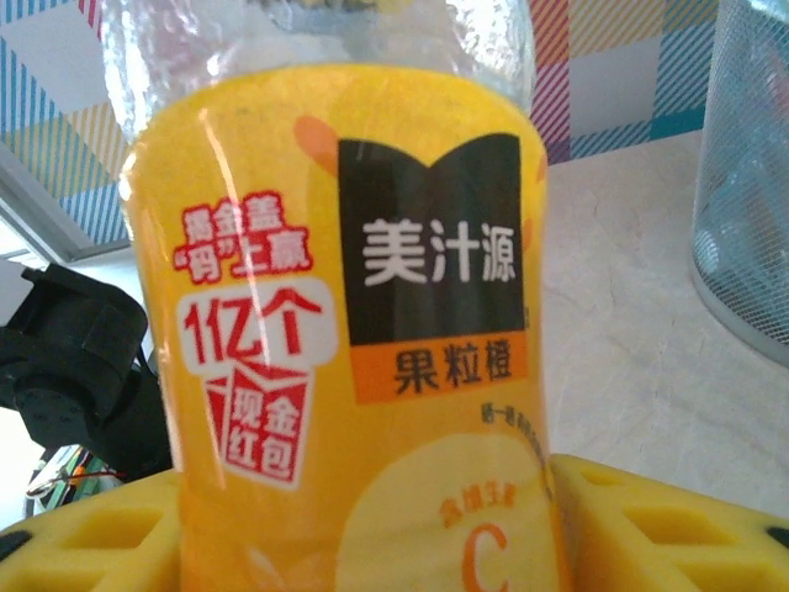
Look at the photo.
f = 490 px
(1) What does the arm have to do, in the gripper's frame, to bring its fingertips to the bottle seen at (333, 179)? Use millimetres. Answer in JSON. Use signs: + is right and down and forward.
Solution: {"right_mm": -8, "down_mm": -60, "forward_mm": -9}
